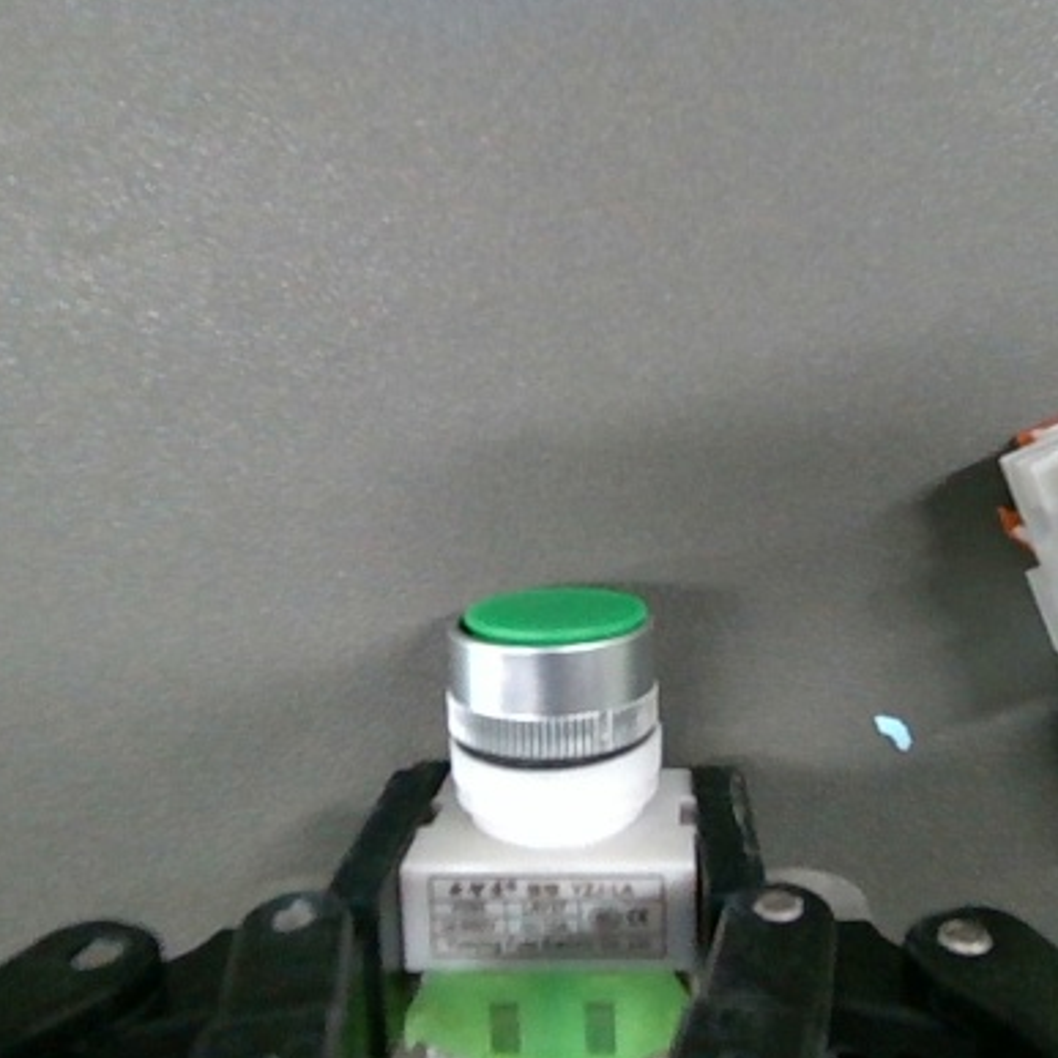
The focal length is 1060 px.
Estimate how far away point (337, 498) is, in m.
0.154
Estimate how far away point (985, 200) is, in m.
0.153
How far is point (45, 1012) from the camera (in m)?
0.100
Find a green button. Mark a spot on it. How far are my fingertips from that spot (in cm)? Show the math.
Where the fingertips would meet: pixel (567, 874), depth ≈ 16.4 cm
Green button: pixel (561, 613), depth ≈ 14.2 cm
Ahead = object depth − fingertip depth = 14.2 − 16.4 = -2.2 cm
Right of the fingertips ≈ 0.1 cm
Down from the fingertips ≈ -4.3 cm
Distance = √(ahead² + right² + down²) = √((-2.2)² + 0.1² + (-4.3)²) = 4.8 cm
